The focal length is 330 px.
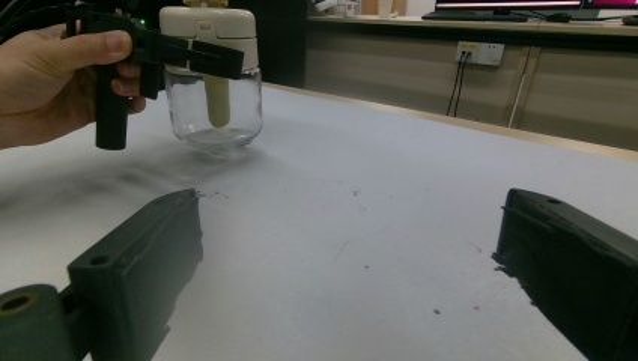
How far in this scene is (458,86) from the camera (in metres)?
1.402

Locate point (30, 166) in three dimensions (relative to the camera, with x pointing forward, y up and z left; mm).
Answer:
(322, 14, 285)

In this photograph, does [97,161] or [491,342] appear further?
[97,161]

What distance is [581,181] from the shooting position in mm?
290

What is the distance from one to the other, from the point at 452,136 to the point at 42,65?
383 millimetres

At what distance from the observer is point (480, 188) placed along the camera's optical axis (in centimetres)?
27.9

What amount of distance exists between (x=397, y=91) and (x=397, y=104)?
65 mm

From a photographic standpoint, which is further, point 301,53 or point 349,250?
point 301,53

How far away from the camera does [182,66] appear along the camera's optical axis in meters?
0.242

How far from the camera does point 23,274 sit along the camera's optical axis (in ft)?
0.637

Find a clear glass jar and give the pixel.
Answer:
(214,113)

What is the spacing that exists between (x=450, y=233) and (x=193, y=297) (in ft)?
0.554

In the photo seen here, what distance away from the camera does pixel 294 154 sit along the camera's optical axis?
1.123 feet

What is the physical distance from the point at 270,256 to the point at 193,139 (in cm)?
15.4

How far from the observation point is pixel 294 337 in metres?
0.157

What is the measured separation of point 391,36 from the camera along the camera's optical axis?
58.09 inches

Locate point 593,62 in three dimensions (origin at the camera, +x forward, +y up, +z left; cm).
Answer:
(114.6, 41.6, -97.1)

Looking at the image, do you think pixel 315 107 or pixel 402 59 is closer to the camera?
pixel 315 107
